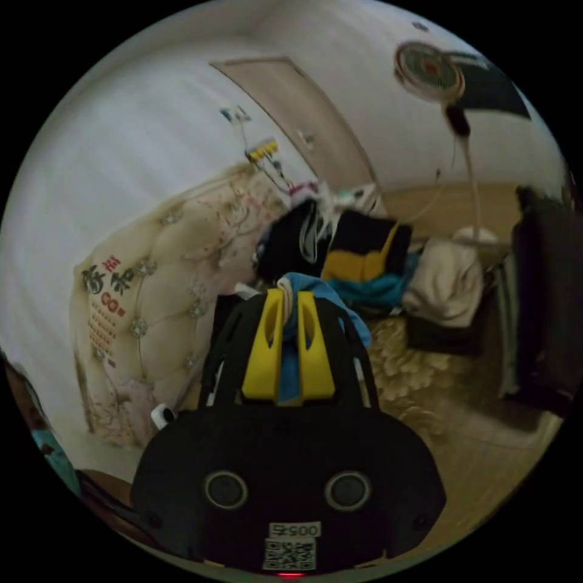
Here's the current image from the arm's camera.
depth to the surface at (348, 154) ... 168.5 cm
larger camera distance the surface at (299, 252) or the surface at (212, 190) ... The surface at (212, 190)
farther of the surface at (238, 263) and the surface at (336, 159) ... The surface at (336, 159)
